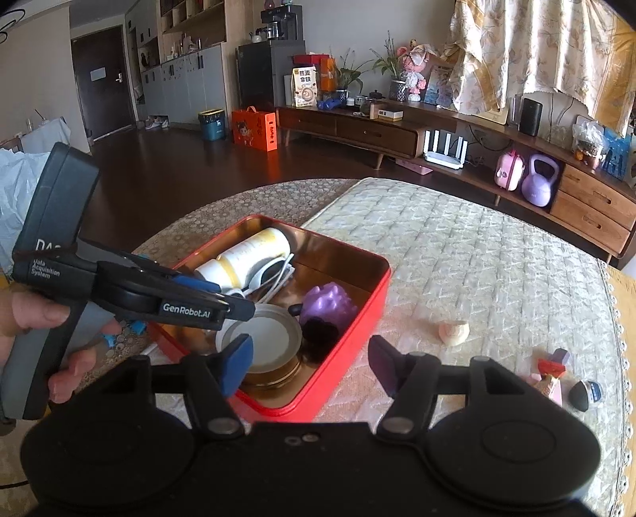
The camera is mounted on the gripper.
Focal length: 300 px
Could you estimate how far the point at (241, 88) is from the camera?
Estimated at 2.19 m.
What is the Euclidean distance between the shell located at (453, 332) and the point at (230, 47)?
roughly 2.93 m
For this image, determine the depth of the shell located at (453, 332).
It's 0.26 m away.
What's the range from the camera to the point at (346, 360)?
0.24 m, roughly.
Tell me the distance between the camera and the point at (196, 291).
Estimated at 0.18 m.
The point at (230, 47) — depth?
Looks like 2.07 m.
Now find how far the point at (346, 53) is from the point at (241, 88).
0.98 m
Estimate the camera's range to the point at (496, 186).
Roughly 1.34 m.
